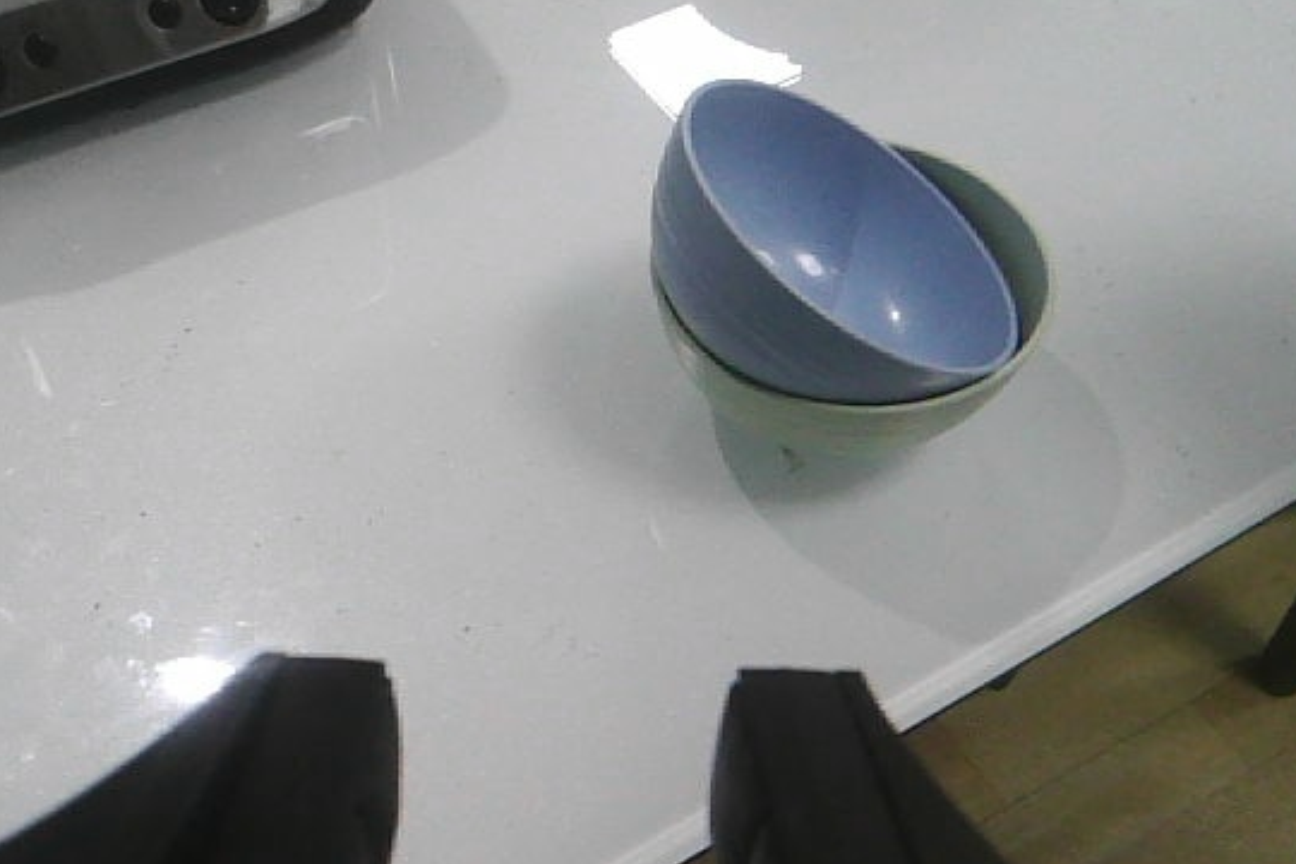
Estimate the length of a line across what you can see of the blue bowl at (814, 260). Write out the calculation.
Actual size ≈ 12.8 cm
Opposite edges: (660, 168), (997, 366)
Size in the image = sqrt((997 - 660)^2 + (366 - 168)^2) = 391 px
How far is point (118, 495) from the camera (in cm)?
42.7
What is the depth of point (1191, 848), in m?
1.06
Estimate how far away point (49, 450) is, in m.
0.44
